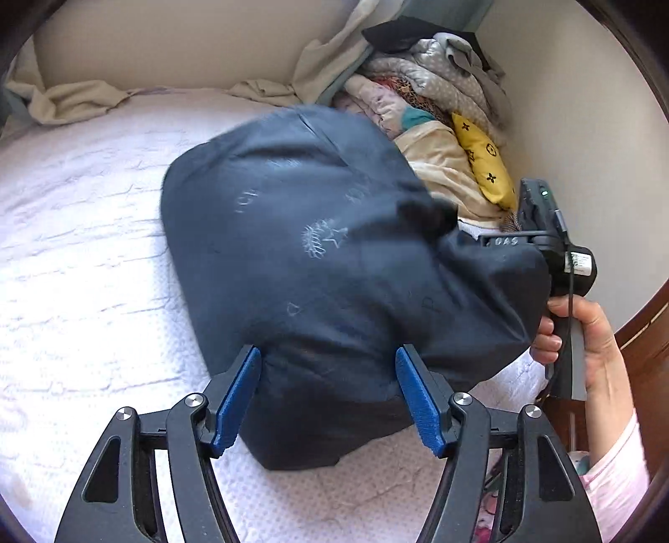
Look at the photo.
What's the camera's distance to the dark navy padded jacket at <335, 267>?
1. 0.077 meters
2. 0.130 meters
2
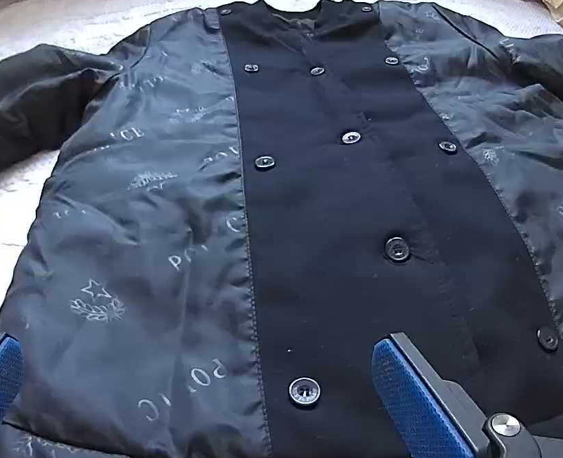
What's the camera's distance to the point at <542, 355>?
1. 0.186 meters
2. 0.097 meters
1
